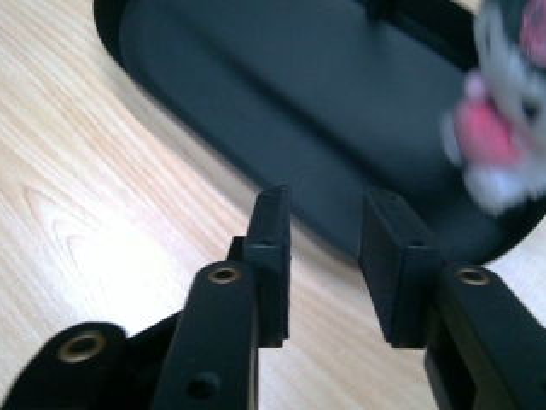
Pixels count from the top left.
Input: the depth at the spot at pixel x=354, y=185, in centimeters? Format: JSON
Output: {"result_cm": 21.2}
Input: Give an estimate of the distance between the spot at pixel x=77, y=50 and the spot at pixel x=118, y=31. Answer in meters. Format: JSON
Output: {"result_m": 0.031}
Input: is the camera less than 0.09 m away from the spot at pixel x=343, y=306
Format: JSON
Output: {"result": false}
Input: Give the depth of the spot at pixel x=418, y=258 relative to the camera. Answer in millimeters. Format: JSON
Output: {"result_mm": 74}
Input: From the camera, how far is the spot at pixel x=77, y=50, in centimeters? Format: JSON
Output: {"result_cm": 26.3}
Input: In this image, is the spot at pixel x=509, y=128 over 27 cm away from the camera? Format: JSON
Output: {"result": false}
